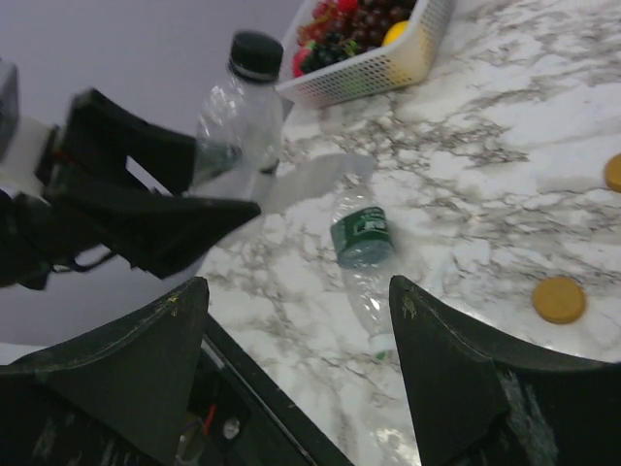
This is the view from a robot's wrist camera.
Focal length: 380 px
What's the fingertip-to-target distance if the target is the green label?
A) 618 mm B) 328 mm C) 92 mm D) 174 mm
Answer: B) 328 mm
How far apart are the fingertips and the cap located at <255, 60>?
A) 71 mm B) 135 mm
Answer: B) 135 mm
